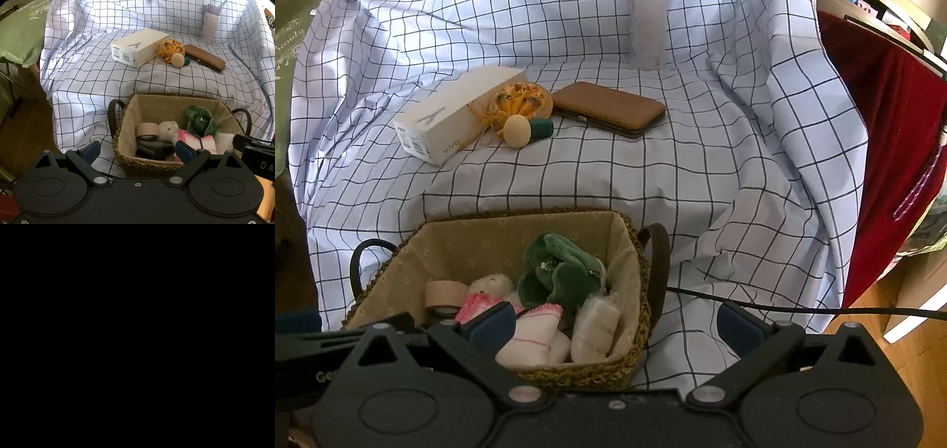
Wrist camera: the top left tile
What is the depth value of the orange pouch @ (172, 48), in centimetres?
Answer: Approx. 31.3 cm.
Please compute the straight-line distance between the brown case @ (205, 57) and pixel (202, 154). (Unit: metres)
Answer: Approx. 0.345 m.
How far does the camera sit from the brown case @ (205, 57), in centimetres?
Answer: Approx. 32.3 cm.
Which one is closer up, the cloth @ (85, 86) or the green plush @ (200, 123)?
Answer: The green plush.
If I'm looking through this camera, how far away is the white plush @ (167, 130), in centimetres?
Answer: Approx. 25.7 cm.
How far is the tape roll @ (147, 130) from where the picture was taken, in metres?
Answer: Approx. 0.251 m.
